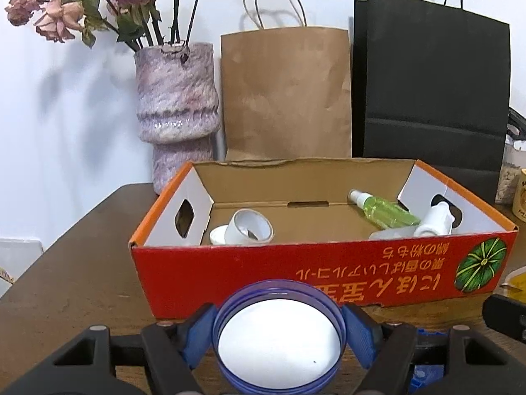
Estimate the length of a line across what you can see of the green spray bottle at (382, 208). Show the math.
Real span ~ 3.6 cm
Edge pixels: (373, 224), (388, 200)
Span in the image = sqrt((388 - 373)**2 + (224 - 200)**2) = 28 px
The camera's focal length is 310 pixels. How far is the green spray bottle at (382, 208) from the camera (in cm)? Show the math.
Distance from the camera = focal length * real span / span in the image = 310 * 3.6 / 28 = 39.9 cm
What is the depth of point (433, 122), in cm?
40.1
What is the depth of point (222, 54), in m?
0.437
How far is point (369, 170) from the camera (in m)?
0.420
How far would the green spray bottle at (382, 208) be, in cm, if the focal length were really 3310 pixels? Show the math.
Distance from the camera = focal length * real span / span in the image = 3310 * 3.6 / 28 = 425.6 cm
